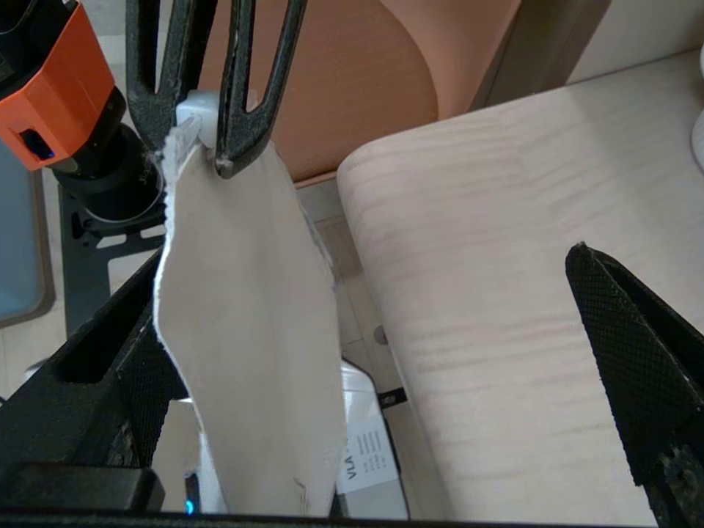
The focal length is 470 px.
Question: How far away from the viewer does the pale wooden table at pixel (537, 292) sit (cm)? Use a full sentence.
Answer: From the viewpoint of this photo, the pale wooden table at pixel (537, 292) is 31.6 cm away.

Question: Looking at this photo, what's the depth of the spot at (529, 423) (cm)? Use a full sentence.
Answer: The spot at (529, 423) has a depth from the camera of 28.4 cm.

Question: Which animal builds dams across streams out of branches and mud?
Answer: The beaver

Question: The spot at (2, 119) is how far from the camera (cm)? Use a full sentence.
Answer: From the viewpoint of this photo, the spot at (2, 119) is 33.4 cm away.

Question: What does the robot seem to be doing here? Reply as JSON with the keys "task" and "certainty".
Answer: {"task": "holding or moving a thin, pale sheet-like item with a torn-looking edge beside a table", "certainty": "medium"}

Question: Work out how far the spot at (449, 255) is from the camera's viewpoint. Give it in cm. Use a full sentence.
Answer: The photo places the spot at (449, 255) at a depth of 32.7 cm.

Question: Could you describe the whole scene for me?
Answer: A black gripper with slotted fingers holds a pale, sheet-like item with a rough white edge, next to a light wood-grain surface with a rounded corner. Another pair of dark, textured jaws frames the view from the left and right. An orange and black robot part sits at the upper left, and a peach-coloured seat or panel is behind.

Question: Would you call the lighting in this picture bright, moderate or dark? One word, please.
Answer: Moderate

